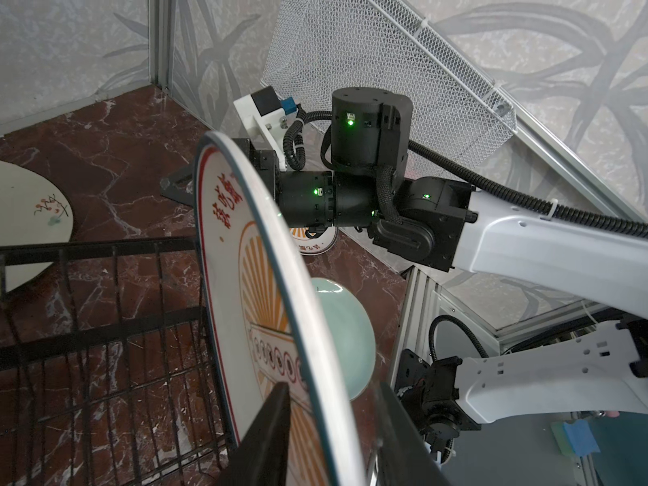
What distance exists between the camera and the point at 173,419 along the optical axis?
0.339 m

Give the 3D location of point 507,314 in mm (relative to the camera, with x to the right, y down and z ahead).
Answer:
(468, 171, 676)

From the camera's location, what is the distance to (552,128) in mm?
420

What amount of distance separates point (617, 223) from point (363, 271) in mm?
437

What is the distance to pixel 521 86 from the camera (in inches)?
15.91

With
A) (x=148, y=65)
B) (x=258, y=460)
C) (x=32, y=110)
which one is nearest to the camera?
(x=258, y=460)

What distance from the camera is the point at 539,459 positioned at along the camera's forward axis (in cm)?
56.8

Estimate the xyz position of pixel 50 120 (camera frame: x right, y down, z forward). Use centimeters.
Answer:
(-44.2, -18.7, 45.5)

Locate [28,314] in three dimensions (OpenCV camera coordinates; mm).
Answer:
(-345, 78, 330)

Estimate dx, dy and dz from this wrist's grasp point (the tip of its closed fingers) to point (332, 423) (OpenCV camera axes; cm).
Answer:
(-0.1, -1.3, -3.6)

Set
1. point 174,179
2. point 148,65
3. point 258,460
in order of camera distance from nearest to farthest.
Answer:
point 258,460, point 174,179, point 148,65

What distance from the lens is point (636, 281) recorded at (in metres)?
0.191

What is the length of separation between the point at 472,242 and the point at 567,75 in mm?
349

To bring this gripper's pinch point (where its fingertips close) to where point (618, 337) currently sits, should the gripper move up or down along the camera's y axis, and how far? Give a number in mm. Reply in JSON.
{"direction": "down", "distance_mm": 35}

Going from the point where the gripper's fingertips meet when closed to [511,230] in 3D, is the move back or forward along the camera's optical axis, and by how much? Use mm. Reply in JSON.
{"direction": "forward", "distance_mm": 121}

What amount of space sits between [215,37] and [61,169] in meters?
0.354

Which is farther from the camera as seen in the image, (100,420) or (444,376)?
(444,376)

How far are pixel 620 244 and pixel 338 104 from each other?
0.235 m

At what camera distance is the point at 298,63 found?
0.504 meters

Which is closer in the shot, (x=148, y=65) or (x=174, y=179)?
(x=174, y=179)

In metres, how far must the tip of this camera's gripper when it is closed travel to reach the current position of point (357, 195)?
0.201

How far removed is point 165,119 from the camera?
1.848ft

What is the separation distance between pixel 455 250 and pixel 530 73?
0.345 m

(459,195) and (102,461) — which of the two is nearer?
(459,195)

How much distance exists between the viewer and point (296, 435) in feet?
0.351

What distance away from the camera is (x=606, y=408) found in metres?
0.257

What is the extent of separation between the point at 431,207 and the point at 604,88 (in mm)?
376
